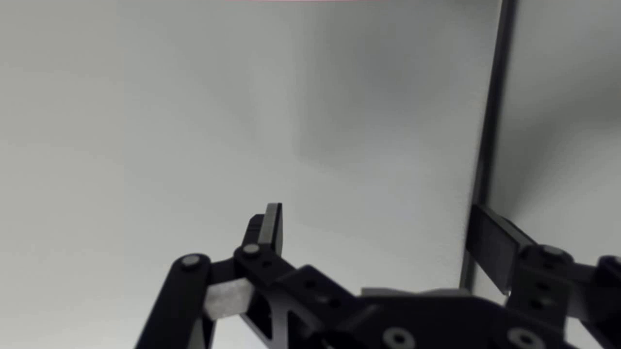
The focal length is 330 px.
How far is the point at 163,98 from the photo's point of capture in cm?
18.9

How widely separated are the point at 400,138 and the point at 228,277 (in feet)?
0.344

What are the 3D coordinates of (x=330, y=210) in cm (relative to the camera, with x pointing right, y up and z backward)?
(1.4, -2.0, -18.1)

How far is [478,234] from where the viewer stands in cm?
15.1

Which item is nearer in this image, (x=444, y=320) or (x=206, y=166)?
(x=444, y=320)

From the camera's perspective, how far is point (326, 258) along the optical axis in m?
0.186

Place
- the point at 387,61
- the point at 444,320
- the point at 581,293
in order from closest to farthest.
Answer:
the point at 444,320, the point at 581,293, the point at 387,61

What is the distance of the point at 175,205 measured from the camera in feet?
0.660

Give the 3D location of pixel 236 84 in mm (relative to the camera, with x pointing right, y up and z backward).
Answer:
(-37, 49, -179)

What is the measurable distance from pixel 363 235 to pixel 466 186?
0.057m

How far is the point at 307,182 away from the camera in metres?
0.181

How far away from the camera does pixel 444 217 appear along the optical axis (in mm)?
164

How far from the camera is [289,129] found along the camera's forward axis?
0.582ft

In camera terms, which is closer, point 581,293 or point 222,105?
point 581,293

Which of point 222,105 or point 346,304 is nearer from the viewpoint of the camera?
point 346,304

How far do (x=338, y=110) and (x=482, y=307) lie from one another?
11.3 cm

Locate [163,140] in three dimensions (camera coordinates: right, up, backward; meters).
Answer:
(-0.083, 0.020, -0.194)

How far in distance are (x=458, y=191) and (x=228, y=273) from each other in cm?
11.4

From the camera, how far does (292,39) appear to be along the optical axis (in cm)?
16.7

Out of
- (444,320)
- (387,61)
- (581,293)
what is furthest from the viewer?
(387,61)

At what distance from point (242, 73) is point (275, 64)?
19 mm

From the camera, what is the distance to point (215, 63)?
0.588 feet

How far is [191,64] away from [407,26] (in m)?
0.114
